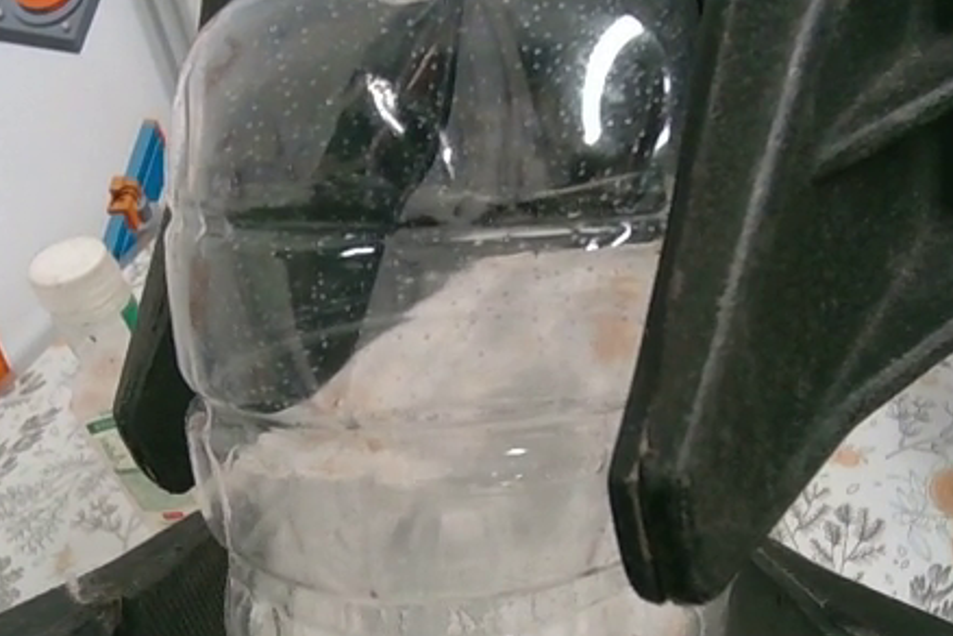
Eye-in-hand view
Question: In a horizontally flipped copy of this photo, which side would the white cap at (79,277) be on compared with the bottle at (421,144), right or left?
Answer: right

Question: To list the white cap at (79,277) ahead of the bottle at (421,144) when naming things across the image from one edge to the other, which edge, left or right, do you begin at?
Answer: left

